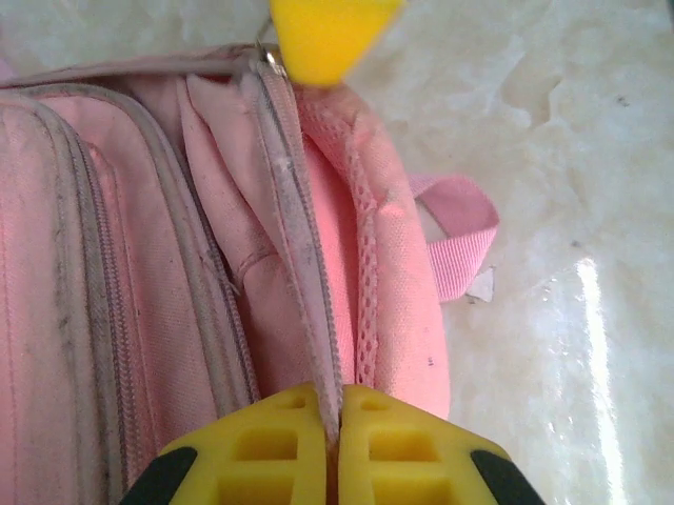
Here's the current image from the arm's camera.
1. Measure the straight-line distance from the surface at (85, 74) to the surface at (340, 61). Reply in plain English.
Straight-line distance, the surface at (85, 74) to the surface at (340, 61): 11.7 centimeters.
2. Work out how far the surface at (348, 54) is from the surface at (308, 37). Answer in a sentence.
Taking depth into account, the surface at (348, 54) and the surface at (308, 37) are 1.2 centimeters apart.
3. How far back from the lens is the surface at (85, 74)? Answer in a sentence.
From where the picture was taken, the surface at (85, 74) is about 16.5 centimeters away.
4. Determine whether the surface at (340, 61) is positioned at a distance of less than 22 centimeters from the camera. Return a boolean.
True
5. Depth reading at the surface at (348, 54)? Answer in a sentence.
The camera depth at the surface at (348, 54) is 10.8 centimeters.
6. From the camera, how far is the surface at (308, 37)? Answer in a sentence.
In this image, the depth of the surface at (308, 37) is roughly 10.3 centimeters.
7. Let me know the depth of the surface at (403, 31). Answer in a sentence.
The z-distance from the camera to the surface at (403, 31) is 23.8 centimeters.
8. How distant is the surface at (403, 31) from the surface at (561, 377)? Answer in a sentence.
The estimated distance from the surface at (403, 31) to the surface at (561, 377) is 20.0 centimeters.
